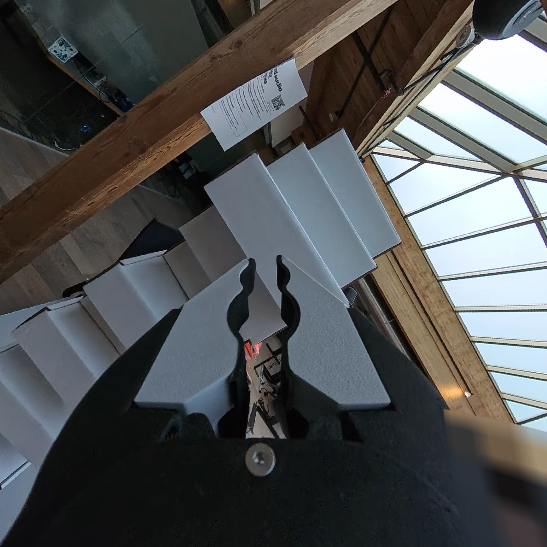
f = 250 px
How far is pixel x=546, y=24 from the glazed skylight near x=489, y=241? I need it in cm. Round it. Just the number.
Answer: 343
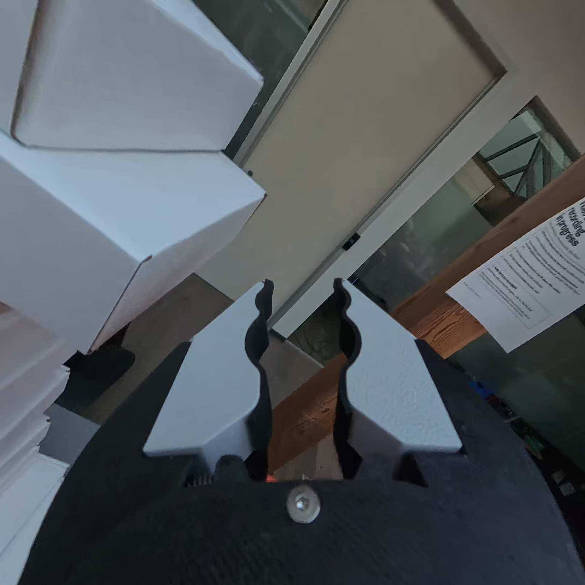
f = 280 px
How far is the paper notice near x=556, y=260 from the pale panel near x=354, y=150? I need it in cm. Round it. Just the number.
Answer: 153
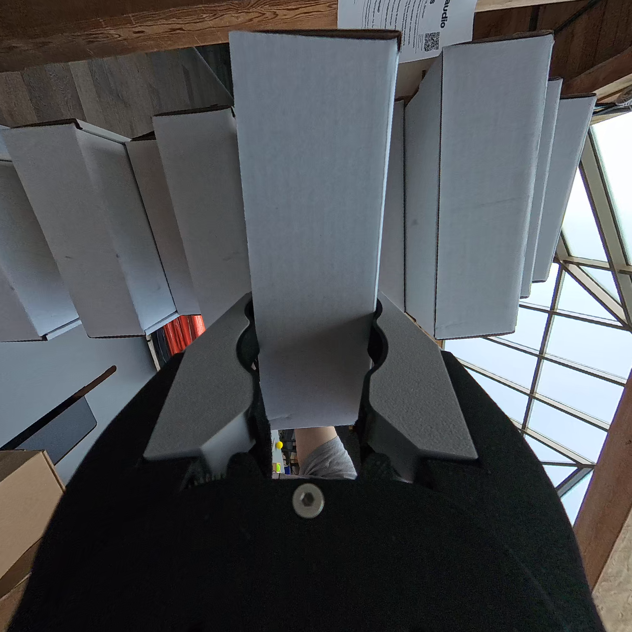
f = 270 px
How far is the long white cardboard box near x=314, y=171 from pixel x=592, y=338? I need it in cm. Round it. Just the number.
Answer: 589
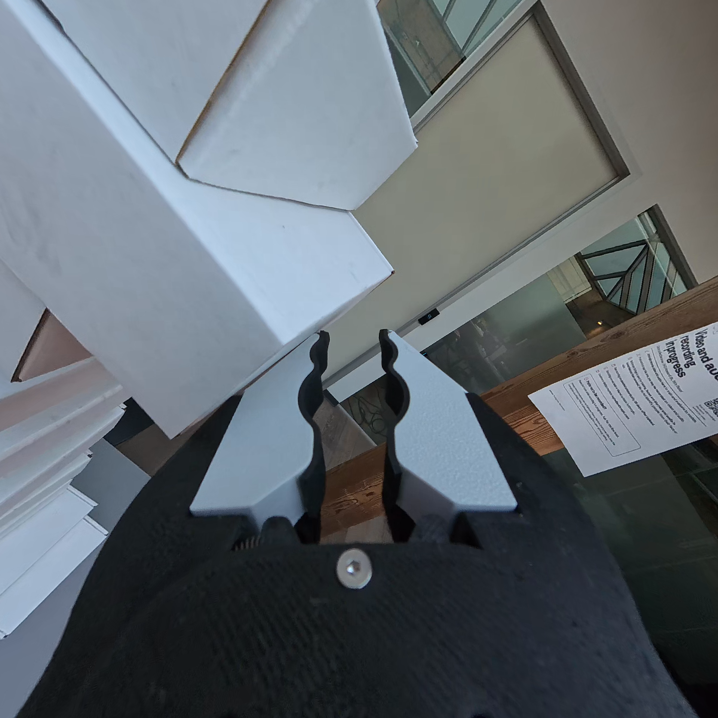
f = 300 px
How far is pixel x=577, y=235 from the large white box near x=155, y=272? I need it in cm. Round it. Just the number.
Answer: 222
